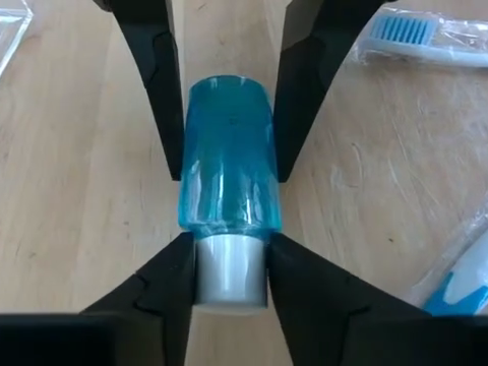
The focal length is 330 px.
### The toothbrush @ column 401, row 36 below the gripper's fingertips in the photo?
no

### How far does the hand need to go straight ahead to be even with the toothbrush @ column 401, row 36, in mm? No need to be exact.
69 mm

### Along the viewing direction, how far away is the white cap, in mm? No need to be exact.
90 mm

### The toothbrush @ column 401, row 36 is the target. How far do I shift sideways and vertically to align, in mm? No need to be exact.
83 mm right / 69 mm up

